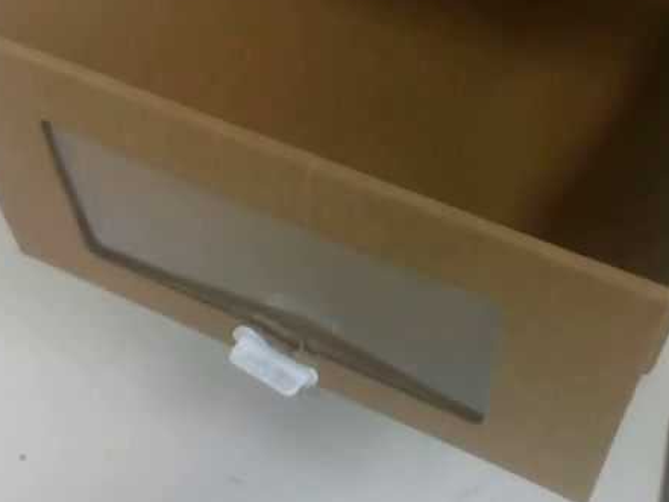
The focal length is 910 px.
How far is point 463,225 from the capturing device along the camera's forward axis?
0.854 ft

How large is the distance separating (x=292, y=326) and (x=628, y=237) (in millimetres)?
175

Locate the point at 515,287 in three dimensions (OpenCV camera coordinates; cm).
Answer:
(5.3, 1.1, 26.6)

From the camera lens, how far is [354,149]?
488mm

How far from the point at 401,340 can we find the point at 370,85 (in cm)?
22.8

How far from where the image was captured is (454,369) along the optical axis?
31.5 centimetres

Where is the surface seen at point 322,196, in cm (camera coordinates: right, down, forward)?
(-0.4, -1.7, 28.4)

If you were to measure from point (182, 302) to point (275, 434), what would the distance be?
175mm

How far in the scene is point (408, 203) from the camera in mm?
266

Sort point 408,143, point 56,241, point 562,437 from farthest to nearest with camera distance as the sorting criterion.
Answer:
1. point 408,143
2. point 56,241
3. point 562,437

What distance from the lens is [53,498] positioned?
1.667ft

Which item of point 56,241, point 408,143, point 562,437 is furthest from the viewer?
point 408,143

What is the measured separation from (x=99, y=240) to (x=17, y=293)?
25.5 centimetres

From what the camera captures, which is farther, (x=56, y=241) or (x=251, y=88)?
(x=251, y=88)

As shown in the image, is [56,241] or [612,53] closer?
[56,241]

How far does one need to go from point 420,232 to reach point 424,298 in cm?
3.1

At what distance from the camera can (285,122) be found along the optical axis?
0.50 meters

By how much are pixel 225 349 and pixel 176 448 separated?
0.07 metres

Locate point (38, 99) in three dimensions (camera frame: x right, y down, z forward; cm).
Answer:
(-10.3, -5.3, 33.2)

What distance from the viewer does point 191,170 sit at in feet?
1.03

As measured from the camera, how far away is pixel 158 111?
30.0 centimetres

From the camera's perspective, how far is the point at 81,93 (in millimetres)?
316

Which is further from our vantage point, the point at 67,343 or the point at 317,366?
the point at 67,343
